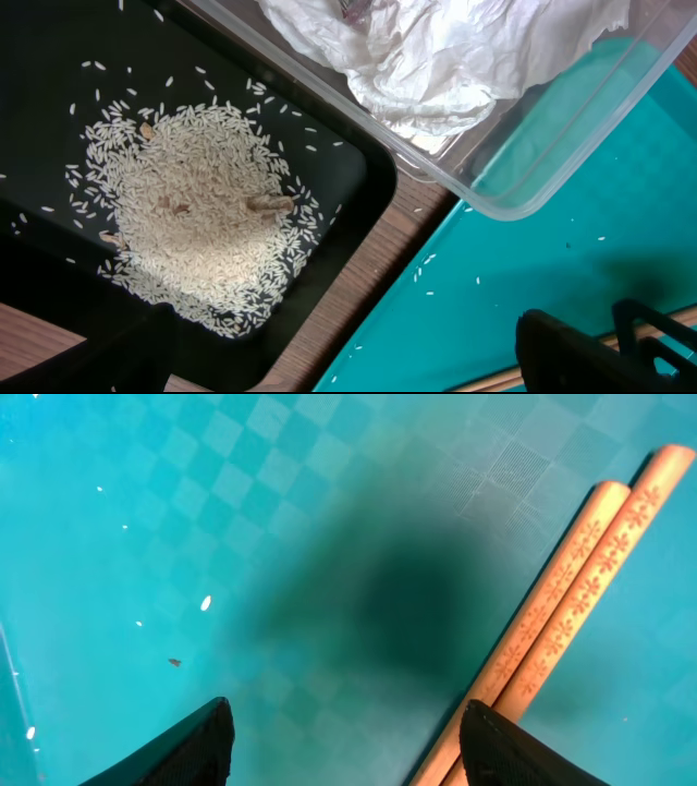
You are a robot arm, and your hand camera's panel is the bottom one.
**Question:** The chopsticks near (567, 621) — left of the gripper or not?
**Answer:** no

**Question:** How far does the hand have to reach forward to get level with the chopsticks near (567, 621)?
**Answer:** 1.6 centimeters

